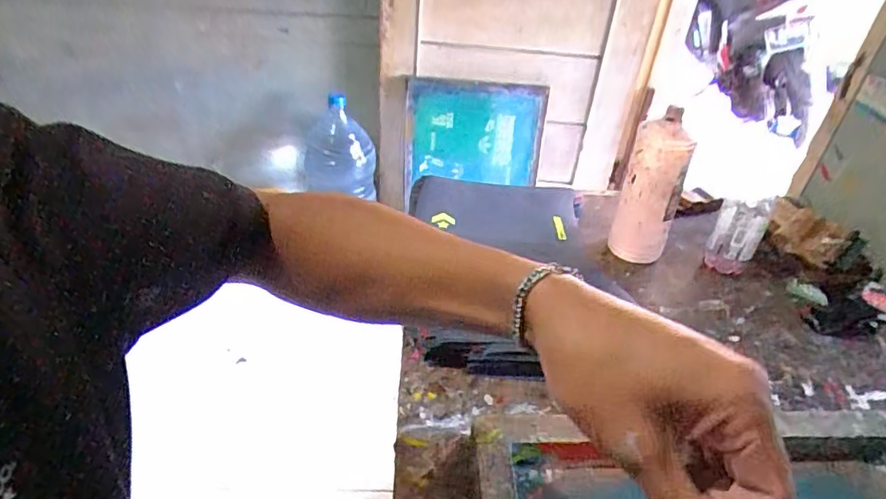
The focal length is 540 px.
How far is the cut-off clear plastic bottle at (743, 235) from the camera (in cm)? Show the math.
Endpoints: (751, 199), (721, 273)
Real size: about 12.6 cm
Size in pixels = sqrt((751 - 721)^2 + (273 - 199)^2) = 80 px
Distance = focal length * real size / size in pixels = 540 * 12.6 / 80 = 85.0 cm
